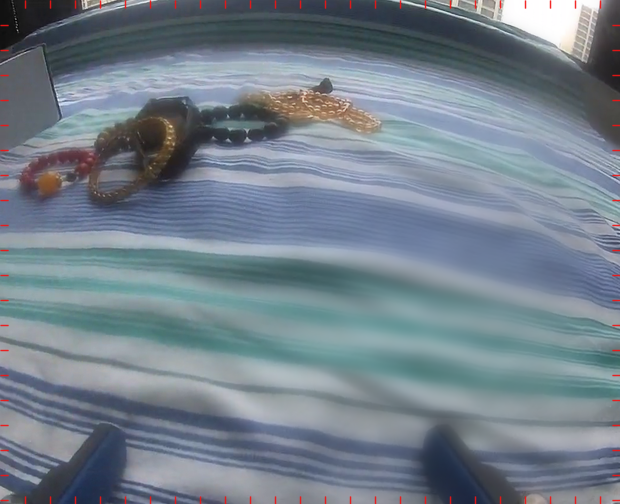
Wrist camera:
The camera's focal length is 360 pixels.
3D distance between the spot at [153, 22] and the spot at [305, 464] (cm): 76.2
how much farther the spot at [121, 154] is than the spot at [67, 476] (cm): 17.3
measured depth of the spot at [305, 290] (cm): 14.8
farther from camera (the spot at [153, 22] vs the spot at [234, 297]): spot at [153, 22]
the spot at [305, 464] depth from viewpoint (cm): 9.6
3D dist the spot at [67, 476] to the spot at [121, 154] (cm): 22.9
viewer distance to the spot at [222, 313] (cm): 13.5
